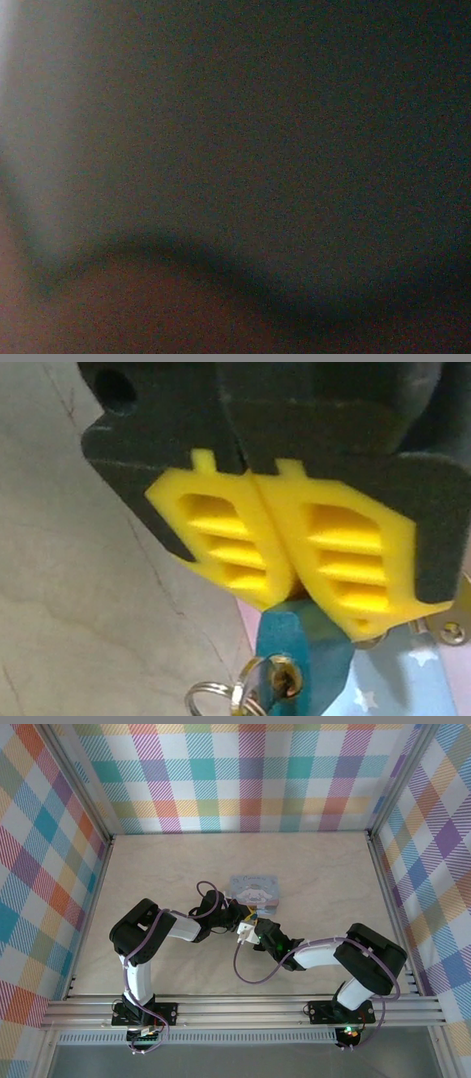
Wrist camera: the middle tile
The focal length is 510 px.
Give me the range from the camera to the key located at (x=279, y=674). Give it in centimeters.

About 10.1 centimeters.

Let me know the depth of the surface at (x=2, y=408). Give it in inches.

Depth: 4.5 inches.

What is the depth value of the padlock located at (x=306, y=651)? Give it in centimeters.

Around 10.0 centimeters.

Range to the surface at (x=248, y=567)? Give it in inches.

3.9 inches or so.

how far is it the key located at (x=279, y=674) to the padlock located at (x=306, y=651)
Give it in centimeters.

Looks like 0.7 centimeters.

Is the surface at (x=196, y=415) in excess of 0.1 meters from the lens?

No

